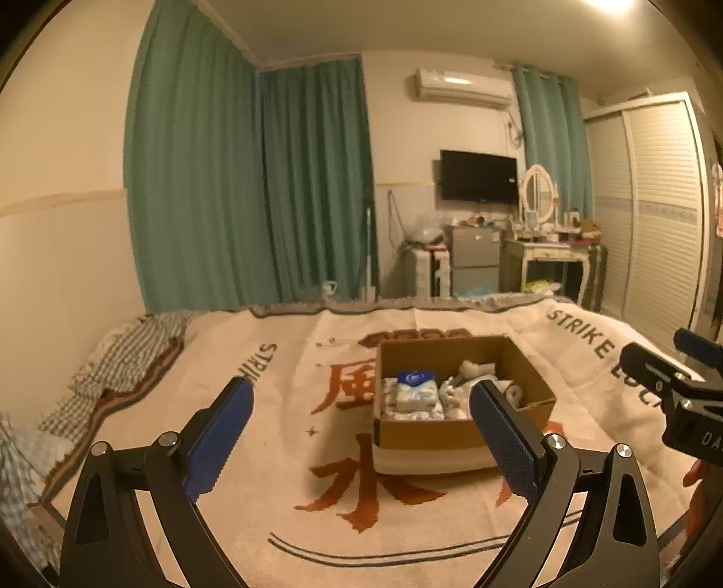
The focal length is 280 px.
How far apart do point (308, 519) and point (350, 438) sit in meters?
0.148

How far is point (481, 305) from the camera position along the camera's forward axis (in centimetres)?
74.0

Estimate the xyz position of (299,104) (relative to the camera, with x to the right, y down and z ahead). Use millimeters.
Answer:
(-507, -1735, 1928)

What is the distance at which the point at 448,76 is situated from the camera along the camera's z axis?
1.606 metres

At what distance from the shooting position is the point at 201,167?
1.199 m

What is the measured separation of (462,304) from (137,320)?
99.6 centimetres

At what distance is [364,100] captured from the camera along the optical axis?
6.169 feet

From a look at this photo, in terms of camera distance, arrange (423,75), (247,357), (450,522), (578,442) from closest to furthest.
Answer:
(450,522) < (578,442) < (247,357) < (423,75)

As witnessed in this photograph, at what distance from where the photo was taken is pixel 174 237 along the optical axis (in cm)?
103.5

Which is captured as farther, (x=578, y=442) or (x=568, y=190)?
(x=568, y=190)

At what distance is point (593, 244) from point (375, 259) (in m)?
1.954

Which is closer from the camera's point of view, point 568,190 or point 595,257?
point 595,257

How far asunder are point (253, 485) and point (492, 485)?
0.950 feet

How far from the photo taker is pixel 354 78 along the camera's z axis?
5.997 ft

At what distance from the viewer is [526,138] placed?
183.8 cm

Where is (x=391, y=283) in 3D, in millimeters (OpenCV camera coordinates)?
(279, -179, 2336)

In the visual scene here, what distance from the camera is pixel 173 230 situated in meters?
1.026
